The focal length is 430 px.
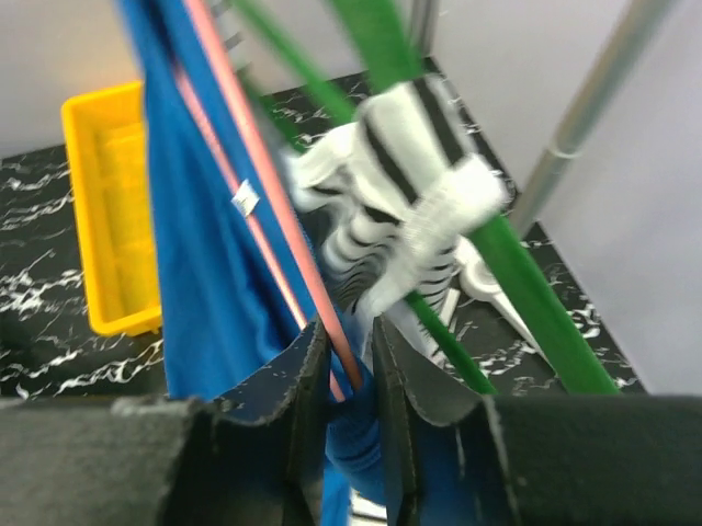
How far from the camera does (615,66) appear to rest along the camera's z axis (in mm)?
259

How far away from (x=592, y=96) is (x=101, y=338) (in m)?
0.552

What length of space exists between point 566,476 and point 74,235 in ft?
2.210

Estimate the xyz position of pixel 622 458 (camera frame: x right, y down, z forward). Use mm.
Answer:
(20, 14, 31)

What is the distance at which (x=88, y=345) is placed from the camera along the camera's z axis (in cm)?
50.7

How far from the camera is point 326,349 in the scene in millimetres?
115

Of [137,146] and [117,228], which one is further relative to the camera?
[137,146]

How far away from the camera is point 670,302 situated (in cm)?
43.1

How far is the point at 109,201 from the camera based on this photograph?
59.4 centimetres

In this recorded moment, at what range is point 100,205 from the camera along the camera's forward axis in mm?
574

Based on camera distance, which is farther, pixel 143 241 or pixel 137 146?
pixel 137 146

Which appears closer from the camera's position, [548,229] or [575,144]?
[575,144]

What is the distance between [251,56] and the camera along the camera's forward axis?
25.79 inches

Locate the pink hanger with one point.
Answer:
(275, 209)

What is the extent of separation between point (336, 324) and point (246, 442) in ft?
0.288

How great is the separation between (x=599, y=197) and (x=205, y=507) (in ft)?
1.759

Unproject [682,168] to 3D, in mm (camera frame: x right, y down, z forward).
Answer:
(289, -88, 375)

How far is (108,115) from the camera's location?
0.630 m
